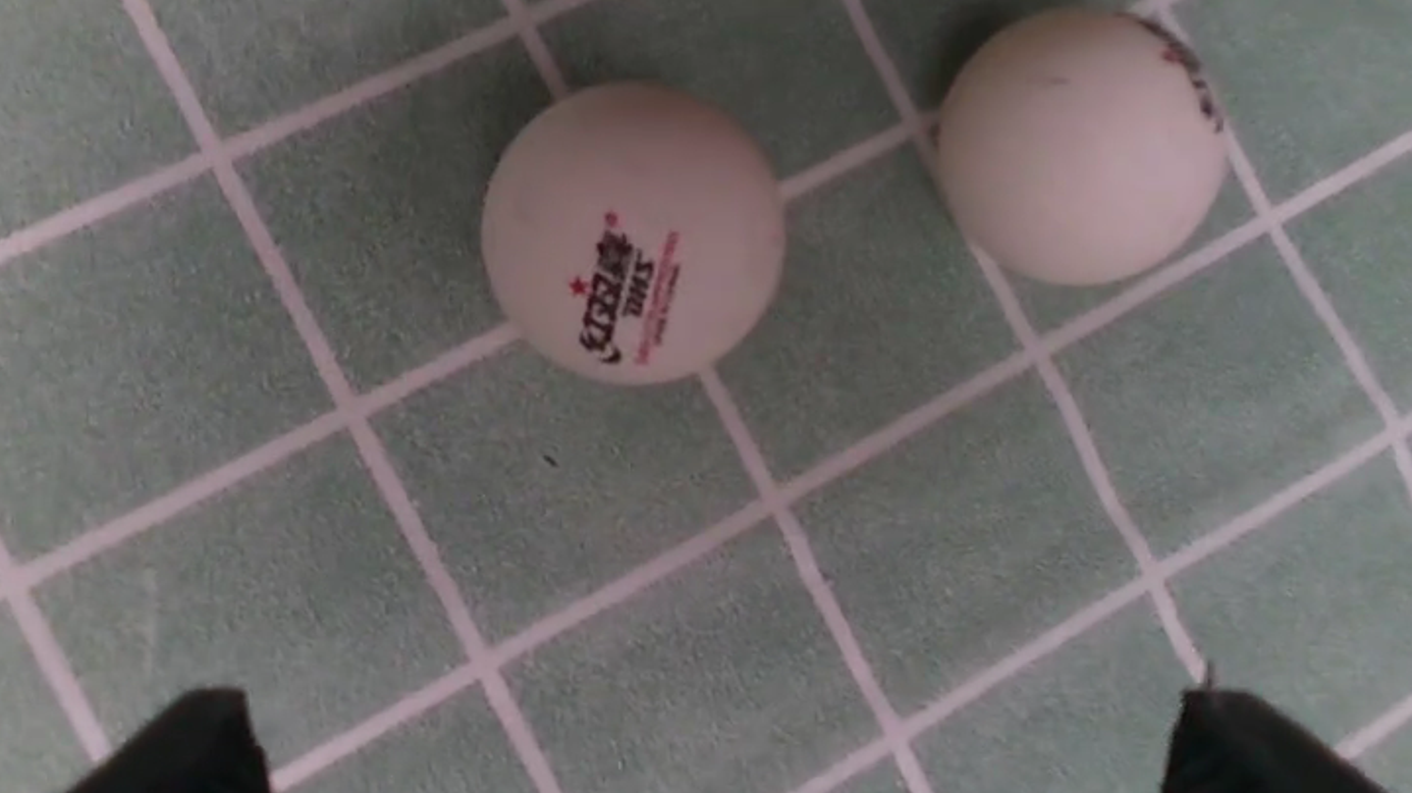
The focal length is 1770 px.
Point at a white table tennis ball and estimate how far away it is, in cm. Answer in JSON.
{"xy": [635, 222], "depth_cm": 21.5}
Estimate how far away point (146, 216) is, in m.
0.238
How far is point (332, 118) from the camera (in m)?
0.246
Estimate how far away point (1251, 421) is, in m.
0.277
